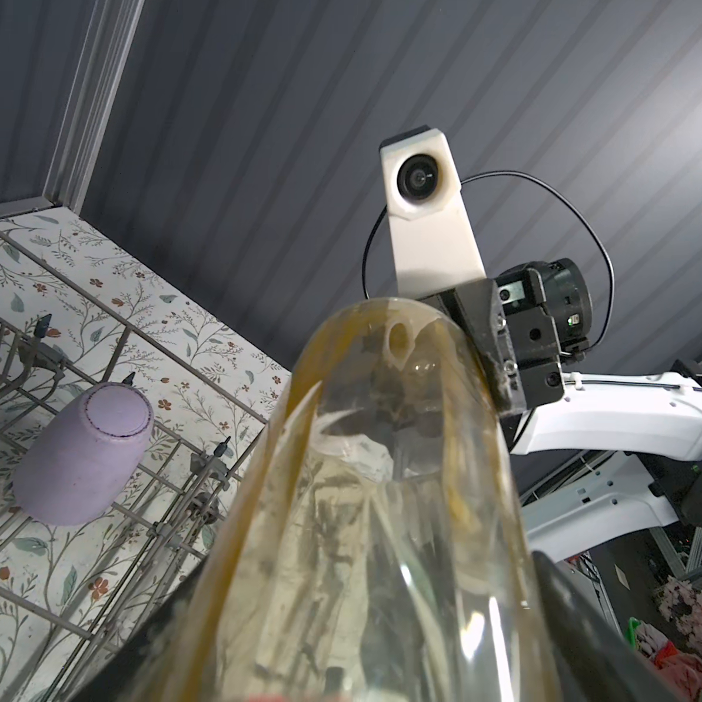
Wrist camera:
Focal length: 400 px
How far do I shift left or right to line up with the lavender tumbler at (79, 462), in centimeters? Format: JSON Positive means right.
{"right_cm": -21.3}

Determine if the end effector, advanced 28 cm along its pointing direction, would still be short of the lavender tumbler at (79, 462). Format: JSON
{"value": false}

